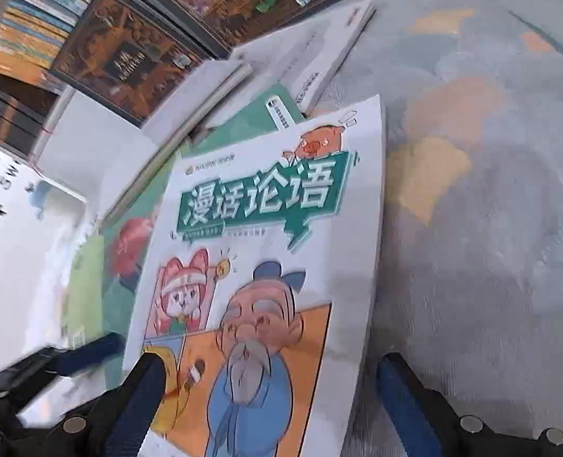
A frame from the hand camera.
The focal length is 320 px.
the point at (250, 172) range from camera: 201mm.
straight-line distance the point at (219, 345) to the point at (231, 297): 26mm.
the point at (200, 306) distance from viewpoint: 173mm.
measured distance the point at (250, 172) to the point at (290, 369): 123mm.
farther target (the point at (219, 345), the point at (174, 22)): The point at (174, 22).
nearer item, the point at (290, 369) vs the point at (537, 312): The point at (537, 312).
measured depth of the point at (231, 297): 162mm.
